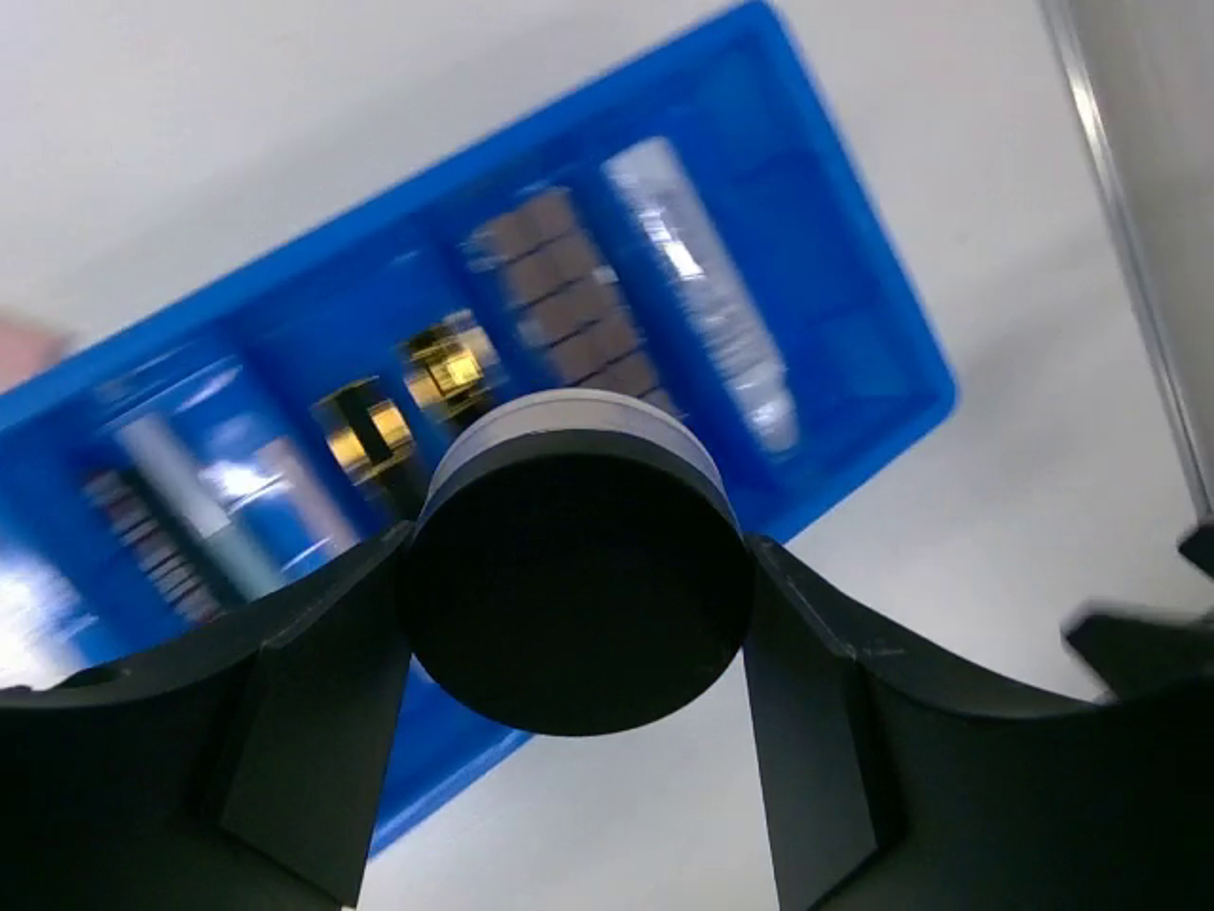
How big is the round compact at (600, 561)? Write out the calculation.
Actual size ≈ 5.8 cm
Edges: (404, 561), (752, 561)
Size in the image = 752 − 404 = 348 px
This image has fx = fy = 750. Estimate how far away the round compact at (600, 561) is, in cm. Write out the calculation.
Distance = focal length × actual size / size in the image = 750 × 5.8 / 348 = 12.5 cm
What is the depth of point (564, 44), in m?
0.352
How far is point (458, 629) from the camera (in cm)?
12.8
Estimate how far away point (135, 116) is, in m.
0.299
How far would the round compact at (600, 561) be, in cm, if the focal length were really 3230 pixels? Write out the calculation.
Distance = focal length × actual size / size in the image = 3230 × 5.8 / 348 = 53.8 cm
